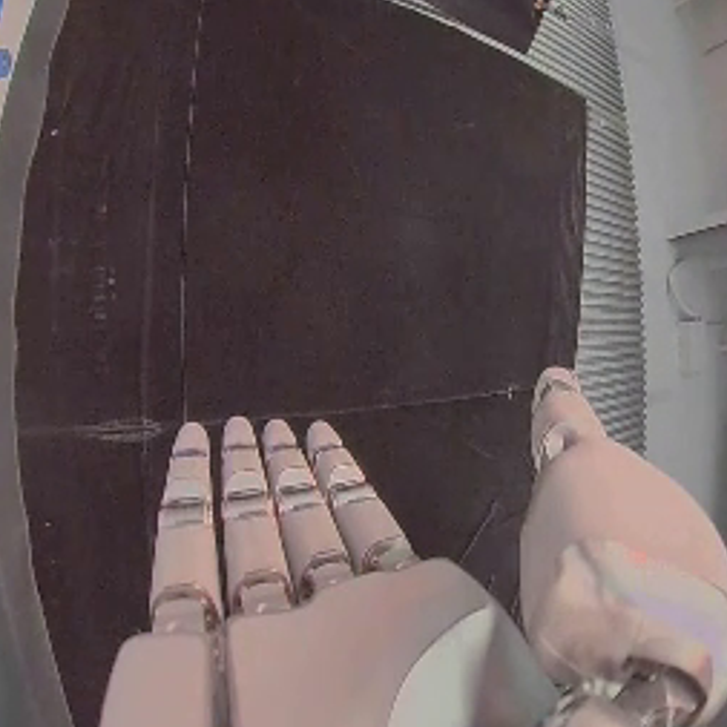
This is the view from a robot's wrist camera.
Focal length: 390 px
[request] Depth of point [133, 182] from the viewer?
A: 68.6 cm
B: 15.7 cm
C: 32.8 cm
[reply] A: 68.6 cm
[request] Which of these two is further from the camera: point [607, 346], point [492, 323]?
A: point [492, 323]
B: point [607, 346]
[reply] B: point [607, 346]
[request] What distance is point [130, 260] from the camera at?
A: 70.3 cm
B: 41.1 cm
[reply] A: 70.3 cm
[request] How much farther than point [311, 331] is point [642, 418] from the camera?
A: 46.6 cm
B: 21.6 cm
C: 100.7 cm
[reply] A: 46.6 cm
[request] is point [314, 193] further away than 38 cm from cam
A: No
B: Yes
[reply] B: Yes
